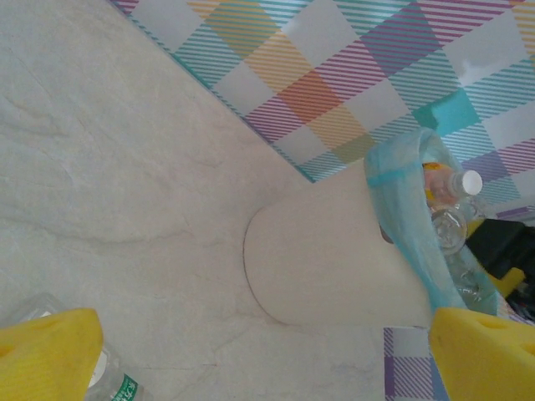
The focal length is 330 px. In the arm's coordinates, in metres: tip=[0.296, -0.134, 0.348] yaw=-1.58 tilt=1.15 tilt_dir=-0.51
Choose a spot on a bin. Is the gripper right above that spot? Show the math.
Bin: at (334, 267)
Where the gripper would land: left of the picture
Gap right in the picture ≈ 0.286 m
Gap up in the picture ≈ 0.103 m
Picture right, in the arm's axes = (cos(yaw), sin(yaw)) = (cos(-1.58), sin(-1.58)) = (-0.009, -1.000)
Picture up, in the arm's axes = (-sin(yaw), cos(yaw)) = (1.000, -0.009)
Move = gap right × picture right + gap up × picture up = 0.286 × (-0.009, -1.000) + 0.103 × (1.000, -0.009) = (0.100, -0.287) m
Goal = tip + move = (0.296, -0.134) + (0.100, -0.287) = (0.396, -0.421) m
Length of the move = √(0.100² + (-0.287)²) = 0.304 m
Lined up (within 0.02 m)? 0.304 ≥ 0.02, so no
